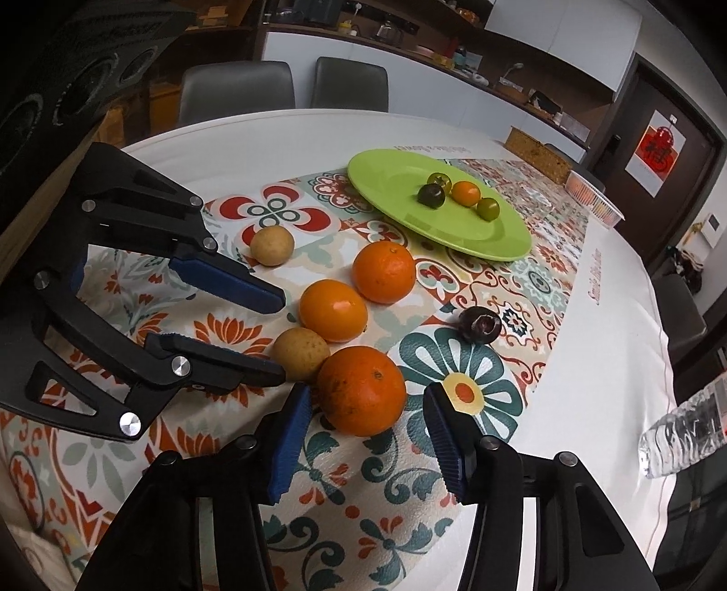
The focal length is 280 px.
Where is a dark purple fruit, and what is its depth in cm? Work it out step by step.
Location: (478, 325)
Endpoints: (480, 306), (480, 344)
Apparent size = 344 - 306 = 38 px
Actual size ≈ 2.4 cm
Depth = focal length · actual size / apparent size = 280 · 2.4 / 38 = 17.7 cm
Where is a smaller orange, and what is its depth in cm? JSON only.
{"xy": [465, 192], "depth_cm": 28.8}
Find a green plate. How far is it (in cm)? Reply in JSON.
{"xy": [390, 177], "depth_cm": 29.7}
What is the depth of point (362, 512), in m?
0.10
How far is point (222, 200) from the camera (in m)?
0.21
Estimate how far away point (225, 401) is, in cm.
11.8
